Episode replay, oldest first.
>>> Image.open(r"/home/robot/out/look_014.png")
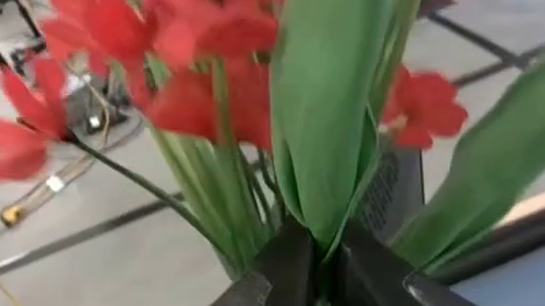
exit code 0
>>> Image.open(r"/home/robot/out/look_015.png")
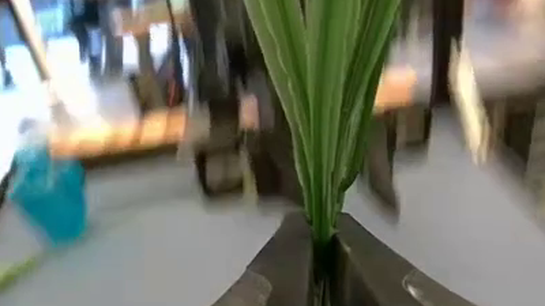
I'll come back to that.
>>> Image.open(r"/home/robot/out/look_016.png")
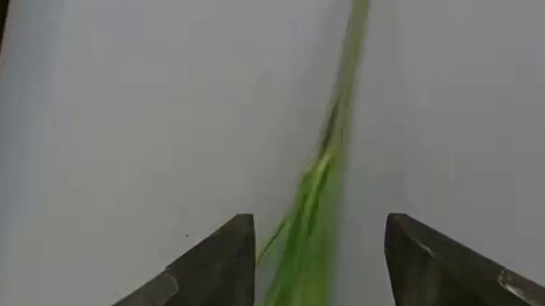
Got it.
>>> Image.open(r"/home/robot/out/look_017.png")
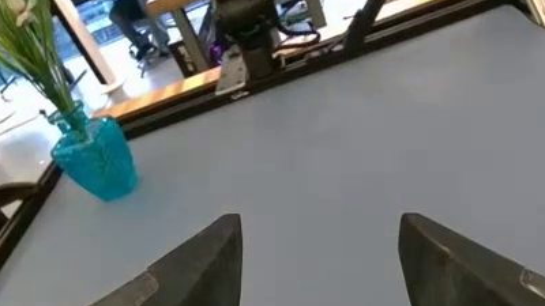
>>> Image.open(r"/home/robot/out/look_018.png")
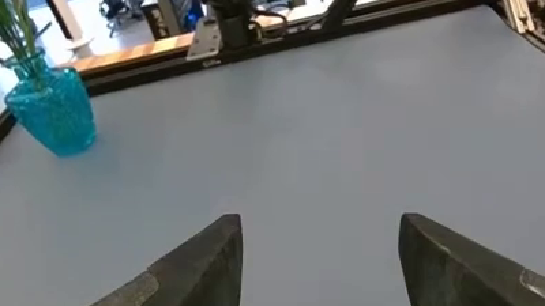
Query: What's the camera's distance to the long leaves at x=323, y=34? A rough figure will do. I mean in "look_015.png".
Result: around 0.1 m
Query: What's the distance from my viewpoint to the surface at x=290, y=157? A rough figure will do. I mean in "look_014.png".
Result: around 0.1 m
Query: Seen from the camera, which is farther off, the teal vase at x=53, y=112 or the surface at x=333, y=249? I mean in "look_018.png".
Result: the teal vase at x=53, y=112
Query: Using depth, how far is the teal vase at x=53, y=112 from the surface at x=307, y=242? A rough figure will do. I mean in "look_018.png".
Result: around 0.4 m
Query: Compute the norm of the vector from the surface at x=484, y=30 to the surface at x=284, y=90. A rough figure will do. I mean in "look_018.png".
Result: around 0.3 m
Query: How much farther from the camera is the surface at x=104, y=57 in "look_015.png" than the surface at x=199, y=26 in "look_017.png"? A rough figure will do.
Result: 1.8 m
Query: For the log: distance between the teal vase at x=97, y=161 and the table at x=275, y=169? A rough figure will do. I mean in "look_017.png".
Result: around 0.2 m
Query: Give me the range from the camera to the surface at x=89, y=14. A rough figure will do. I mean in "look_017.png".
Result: around 3.9 m
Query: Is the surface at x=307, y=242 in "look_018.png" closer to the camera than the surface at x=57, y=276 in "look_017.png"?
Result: yes
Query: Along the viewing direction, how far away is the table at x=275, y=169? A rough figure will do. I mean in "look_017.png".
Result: around 0.5 m
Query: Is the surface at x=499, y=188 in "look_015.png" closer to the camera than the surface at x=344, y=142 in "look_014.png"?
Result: no
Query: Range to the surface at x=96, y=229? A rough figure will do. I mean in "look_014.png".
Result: around 1.9 m
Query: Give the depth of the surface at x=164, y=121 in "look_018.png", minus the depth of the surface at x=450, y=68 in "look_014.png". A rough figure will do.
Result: -1.5 m
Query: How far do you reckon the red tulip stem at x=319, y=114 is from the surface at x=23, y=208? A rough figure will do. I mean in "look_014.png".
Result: around 2.4 m
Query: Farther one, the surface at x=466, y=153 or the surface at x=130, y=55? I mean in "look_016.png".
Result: the surface at x=130, y=55
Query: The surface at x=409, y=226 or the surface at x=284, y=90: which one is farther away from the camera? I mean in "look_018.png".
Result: the surface at x=284, y=90
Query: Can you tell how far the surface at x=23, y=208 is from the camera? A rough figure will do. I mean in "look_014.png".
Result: around 2.2 m
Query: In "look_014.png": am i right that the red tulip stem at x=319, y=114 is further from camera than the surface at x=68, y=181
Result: no
